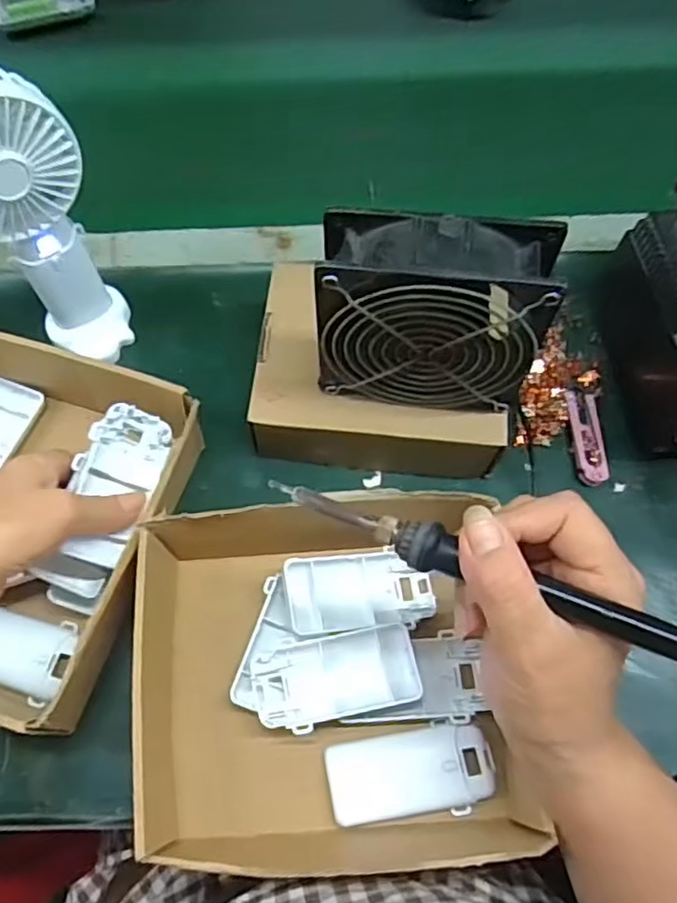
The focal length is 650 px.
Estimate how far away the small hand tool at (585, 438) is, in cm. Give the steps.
Opposite edges: (575, 389), (594, 487)
Real size parallel to the image plane ≈ 7.0 cm
Size in pixels = √((594 - 575)² + (487 - 389)²) = 100 px
Depth = focal length · real size / size in pixels = 650 · 7.0 / 100 = 45.5 cm
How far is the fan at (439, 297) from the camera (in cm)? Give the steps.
Opposite edges: (315, 299), (563, 299)
Real size parallel to the image plane ≈ 13.9 cm
Size in pixels = 563 - 315 = 248 px
Depth = focal length · real size / size in pixels = 650 · 13.9 / 248 = 36.4 cm
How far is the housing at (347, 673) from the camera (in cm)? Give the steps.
Opposite edges: (254, 703), (415, 657)
Real size parallel to the image plane ≈ 9.9 cm
Size in pixels = √((415 - 254)² + (703 - 657)²) = 167 px
Depth = focal length · real size / size in pixels = 650 · 9.9 / 167 = 38.5 cm
